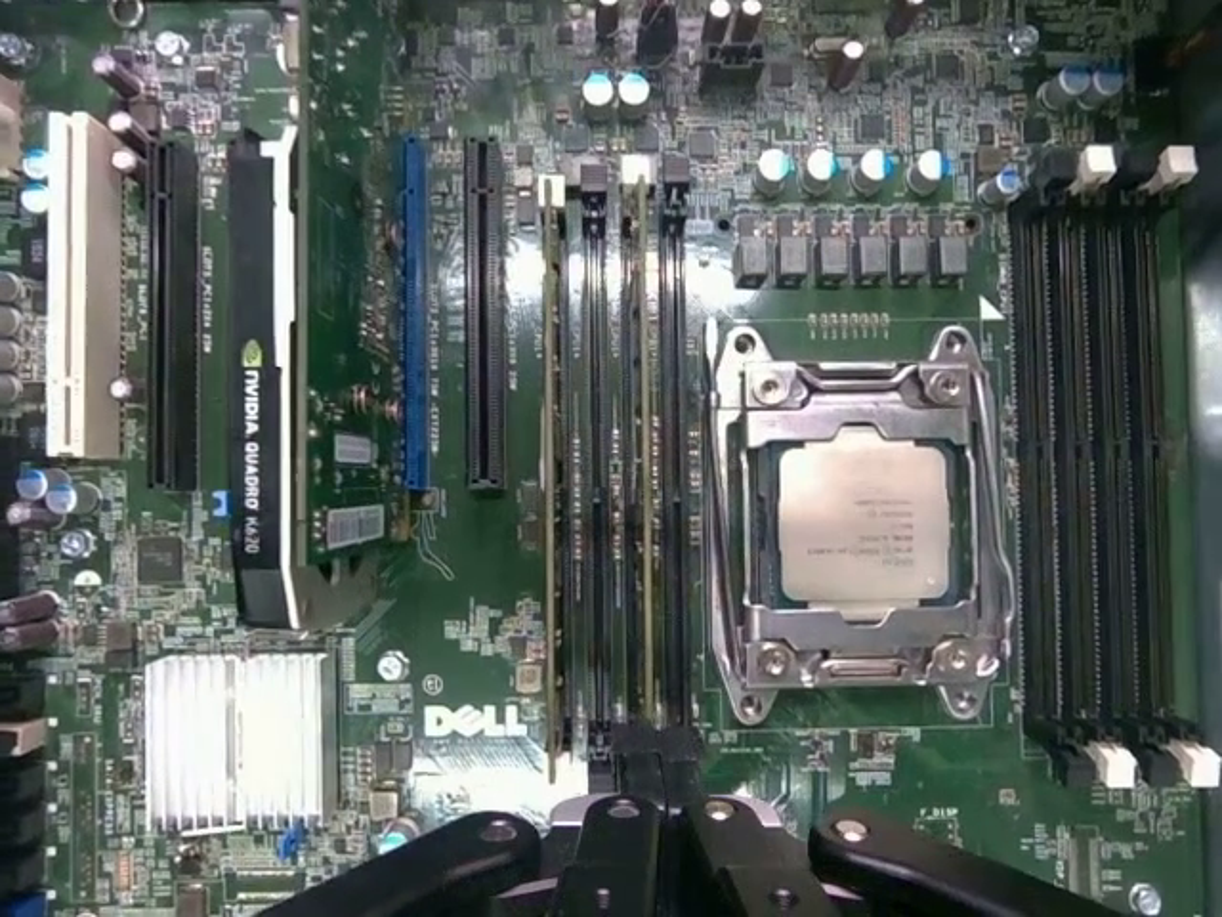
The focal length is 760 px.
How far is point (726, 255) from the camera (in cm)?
20.0
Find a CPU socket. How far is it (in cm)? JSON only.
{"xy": [860, 568], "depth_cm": 19.1}
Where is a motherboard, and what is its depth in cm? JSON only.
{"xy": [510, 381], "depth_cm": 19.9}
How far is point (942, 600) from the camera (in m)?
0.194
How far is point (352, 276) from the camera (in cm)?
15.1
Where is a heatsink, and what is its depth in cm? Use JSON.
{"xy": [239, 730], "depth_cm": 18.7}
